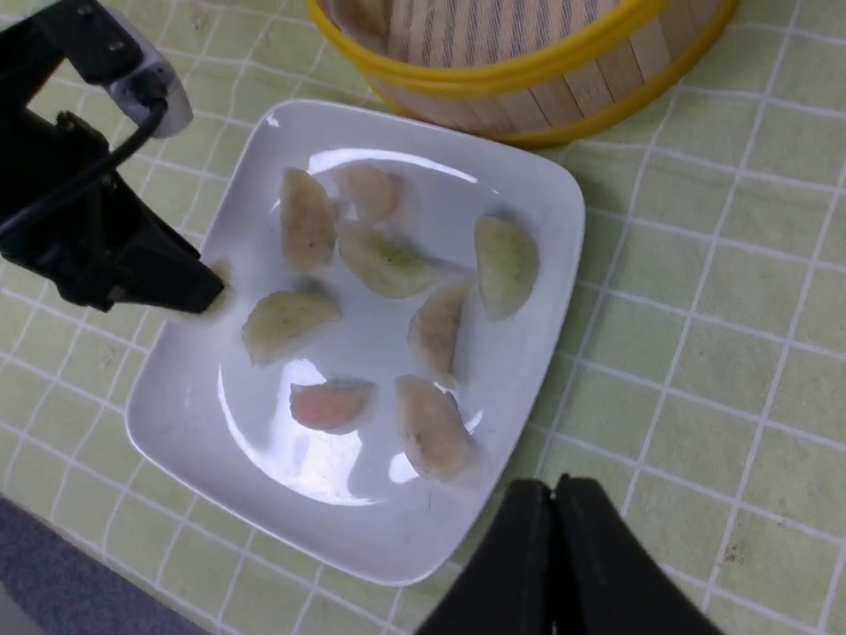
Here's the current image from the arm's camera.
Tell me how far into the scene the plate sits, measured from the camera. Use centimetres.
44.2
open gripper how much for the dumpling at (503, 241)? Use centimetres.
3.3
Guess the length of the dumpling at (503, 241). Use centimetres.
5.1
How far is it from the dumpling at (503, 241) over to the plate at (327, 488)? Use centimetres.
16.7
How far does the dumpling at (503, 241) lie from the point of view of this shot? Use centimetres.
42.5
